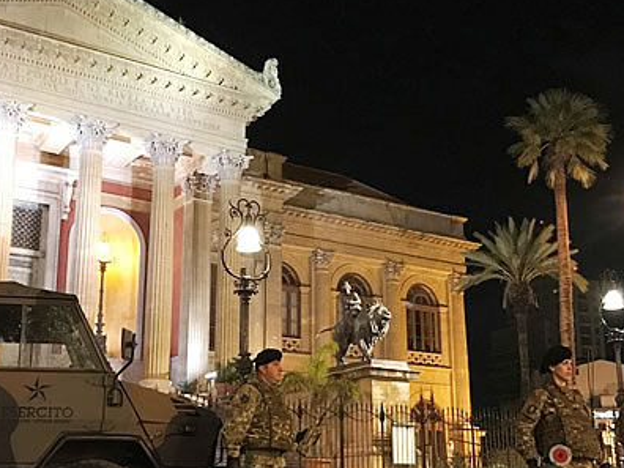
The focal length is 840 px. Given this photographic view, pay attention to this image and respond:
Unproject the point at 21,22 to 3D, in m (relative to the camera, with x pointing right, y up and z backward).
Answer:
(-8.70, 6.30, -25.57)

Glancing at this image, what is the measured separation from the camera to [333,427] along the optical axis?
21661 mm

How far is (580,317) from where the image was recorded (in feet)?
235

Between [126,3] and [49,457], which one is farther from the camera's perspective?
[126,3]

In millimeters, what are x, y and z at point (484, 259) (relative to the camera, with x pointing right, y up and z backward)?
(7900, -1164, -38189)

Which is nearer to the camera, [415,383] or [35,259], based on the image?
[35,259]

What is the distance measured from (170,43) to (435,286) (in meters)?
18.4

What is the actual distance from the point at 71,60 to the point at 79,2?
1902 mm

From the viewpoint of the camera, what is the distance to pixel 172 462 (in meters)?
6.76

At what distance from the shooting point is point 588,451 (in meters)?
6.39

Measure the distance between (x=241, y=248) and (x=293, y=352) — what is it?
2047 centimetres

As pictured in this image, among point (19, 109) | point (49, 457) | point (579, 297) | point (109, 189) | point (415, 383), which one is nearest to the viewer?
point (49, 457)

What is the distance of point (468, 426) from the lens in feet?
64.7

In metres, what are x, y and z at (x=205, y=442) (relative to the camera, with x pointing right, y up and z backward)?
(-0.89, -1.74, -6.95)

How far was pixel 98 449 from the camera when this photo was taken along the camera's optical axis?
6.69 metres

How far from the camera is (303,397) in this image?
21.7m

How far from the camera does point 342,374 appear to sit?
72.1ft

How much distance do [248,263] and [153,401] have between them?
74.1 feet

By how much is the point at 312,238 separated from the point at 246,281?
21.8 meters

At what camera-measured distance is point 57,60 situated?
2609 centimetres

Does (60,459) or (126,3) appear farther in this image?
(126,3)

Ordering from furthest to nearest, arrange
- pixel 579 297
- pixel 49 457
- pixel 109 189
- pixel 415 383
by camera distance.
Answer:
pixel 579 297 > pixel 415 383 > pixel 109 189 > pixel 49 457

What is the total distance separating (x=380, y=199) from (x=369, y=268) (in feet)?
12.3
